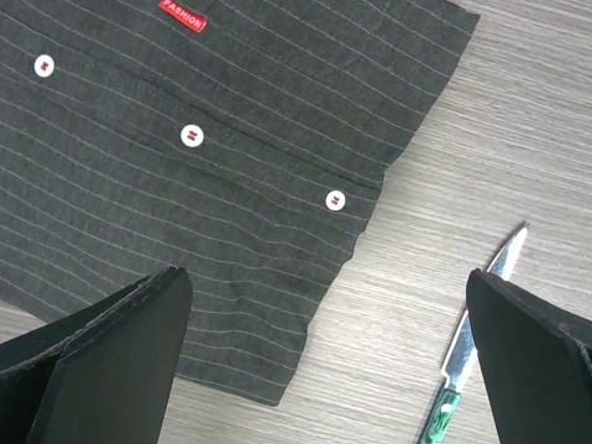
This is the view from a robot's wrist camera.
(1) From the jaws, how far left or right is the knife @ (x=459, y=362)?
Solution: right by 85mm
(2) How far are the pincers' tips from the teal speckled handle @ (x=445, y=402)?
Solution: approx. 216mm
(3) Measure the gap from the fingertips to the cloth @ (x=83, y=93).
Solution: approx. 181mm
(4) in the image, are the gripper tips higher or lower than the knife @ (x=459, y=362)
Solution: higher
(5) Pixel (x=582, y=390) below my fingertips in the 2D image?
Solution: yes
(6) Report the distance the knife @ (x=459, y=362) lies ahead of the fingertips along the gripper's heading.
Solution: approx. 53mm
